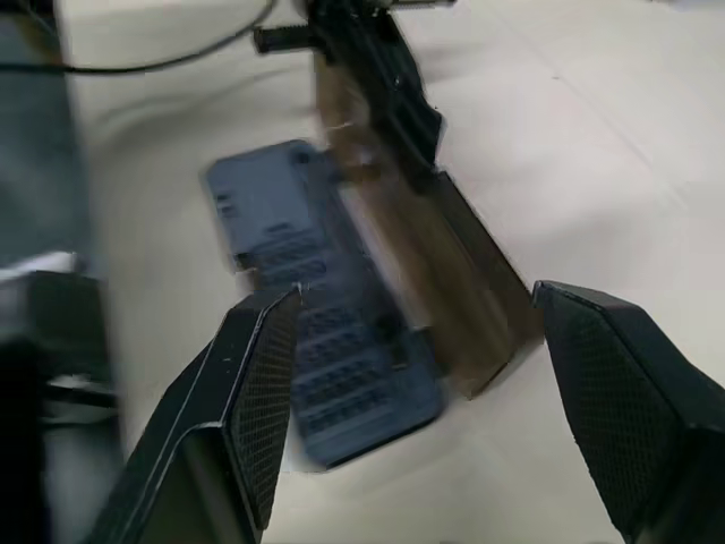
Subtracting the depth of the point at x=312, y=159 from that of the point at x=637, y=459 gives -0.241 m.
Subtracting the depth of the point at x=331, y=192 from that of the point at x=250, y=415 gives -0.226 m.
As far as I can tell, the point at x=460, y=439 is 0.214 m from the camera.
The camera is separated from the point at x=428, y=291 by 0.240 m.
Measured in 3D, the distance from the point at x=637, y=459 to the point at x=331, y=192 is 0.247 m.
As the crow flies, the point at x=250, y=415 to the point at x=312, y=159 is 0.260 m.
